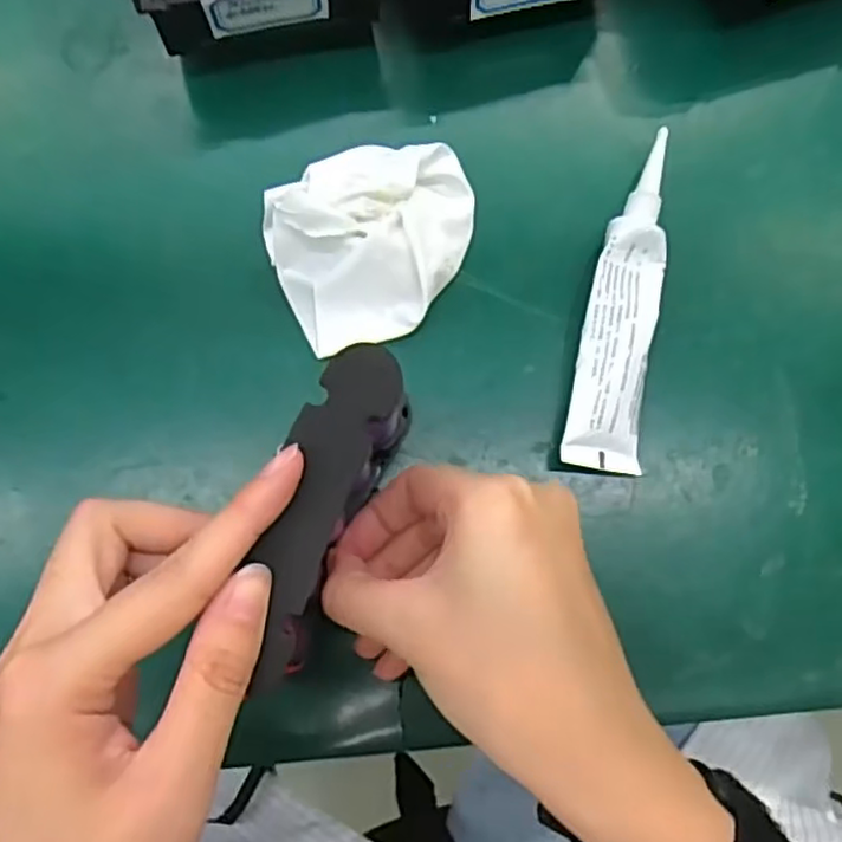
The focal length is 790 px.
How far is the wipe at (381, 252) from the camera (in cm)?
34.2
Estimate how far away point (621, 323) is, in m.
0.334
